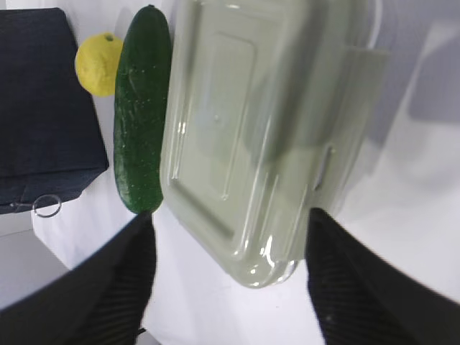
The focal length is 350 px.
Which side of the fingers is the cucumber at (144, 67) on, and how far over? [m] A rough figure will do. The lateral move that lines the hand up with the cucumber at (144, 67) is 0.06 m left.
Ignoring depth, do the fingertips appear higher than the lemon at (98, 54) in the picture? No.
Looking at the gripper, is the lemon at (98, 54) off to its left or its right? To reach the lemon at (98, 54), the hand has to go left.
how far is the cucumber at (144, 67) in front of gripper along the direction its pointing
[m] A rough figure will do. The along-axis distance from the fingertips to the cucumber at (144, 67) works out to 0.18 m.
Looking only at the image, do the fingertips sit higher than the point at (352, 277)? Yes.
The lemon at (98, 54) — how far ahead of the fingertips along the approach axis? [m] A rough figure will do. The fingertips would draw even with the lemon at (98, 54) after a forward move of 0.24 m.
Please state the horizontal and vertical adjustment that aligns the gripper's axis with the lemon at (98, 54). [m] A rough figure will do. The sideways and vertical offset from the gripper's axis to the lemon at (98, 54) is 0.11 m left and 0.03 m up.
